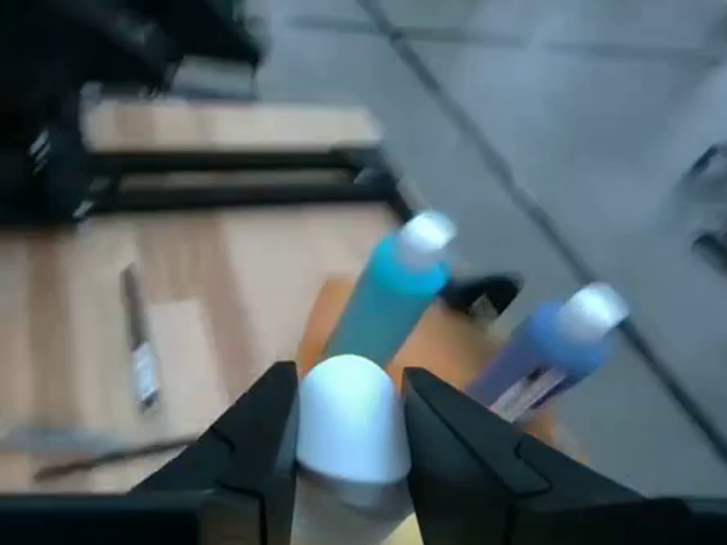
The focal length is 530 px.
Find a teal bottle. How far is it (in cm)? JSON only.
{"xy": [405, 277], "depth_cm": 32.2}
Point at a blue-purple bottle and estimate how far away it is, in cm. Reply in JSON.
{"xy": [554, 352], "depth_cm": 31.7}
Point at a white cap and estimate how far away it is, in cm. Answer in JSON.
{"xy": [593, 310], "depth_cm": 30.3}
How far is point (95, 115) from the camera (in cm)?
57.0
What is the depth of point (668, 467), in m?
1.533
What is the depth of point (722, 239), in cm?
235.9
